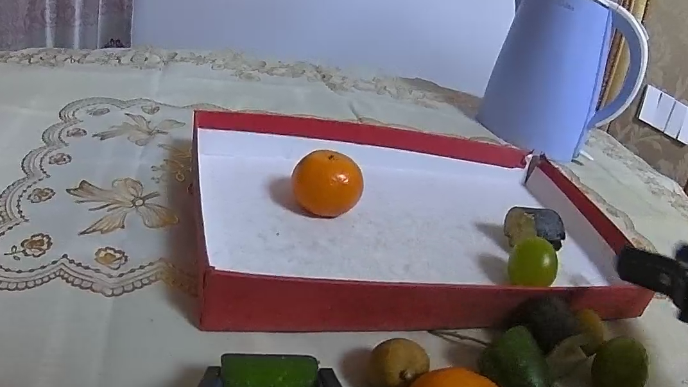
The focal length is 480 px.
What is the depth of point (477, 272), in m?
0.282
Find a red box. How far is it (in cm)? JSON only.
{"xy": [266, 287], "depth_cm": 19.5}
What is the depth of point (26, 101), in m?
0.399
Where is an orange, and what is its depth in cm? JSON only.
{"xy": [326, 178], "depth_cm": 28.1}
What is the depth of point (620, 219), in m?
0.417
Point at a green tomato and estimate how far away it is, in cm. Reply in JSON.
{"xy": [534, 258], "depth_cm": 25.5}
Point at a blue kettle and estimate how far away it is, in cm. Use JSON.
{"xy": [544, 85], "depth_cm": 49.4}
